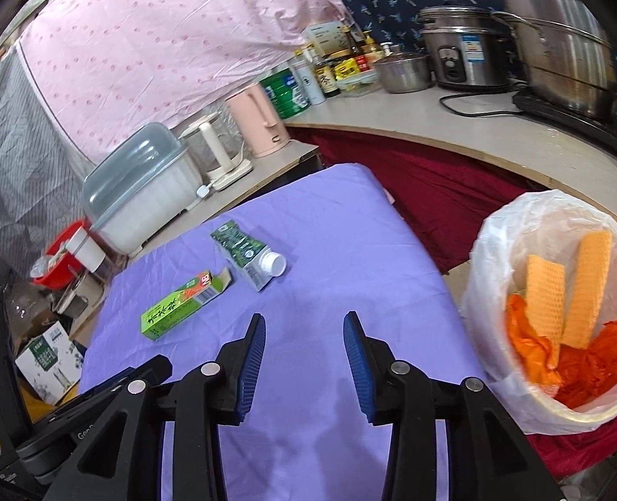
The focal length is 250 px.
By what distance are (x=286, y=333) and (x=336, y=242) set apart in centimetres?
13.7

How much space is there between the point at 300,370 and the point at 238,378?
0.545 feet

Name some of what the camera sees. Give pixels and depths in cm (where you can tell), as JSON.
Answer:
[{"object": "rice cooker", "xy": [465, 53]}, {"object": "flat green box", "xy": [179, 306], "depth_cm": 31.9}, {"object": "crushed green-and-grey carton", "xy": [247, 252], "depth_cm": 29.8}, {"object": "white-lined trash bin", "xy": [490, 270], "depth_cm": 17.0}]

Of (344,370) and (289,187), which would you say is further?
(289,187)

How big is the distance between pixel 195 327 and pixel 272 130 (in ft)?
2.167

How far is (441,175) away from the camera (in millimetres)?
471

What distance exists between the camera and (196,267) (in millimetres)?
415

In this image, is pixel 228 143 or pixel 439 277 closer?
pixel 439 277

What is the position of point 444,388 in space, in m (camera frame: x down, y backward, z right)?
(0.047, -0.069, 0.047)

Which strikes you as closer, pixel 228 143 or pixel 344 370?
pixel 344 370

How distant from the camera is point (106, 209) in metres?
0.575

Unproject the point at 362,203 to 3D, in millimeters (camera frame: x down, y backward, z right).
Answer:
(-70, -370, 80)

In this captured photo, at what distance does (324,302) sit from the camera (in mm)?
271

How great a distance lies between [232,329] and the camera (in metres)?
0.288

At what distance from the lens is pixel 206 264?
40.9cm

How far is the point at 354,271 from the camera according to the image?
11.25 inches

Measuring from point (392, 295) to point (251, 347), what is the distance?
189 millimetres

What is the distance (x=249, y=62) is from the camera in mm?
767
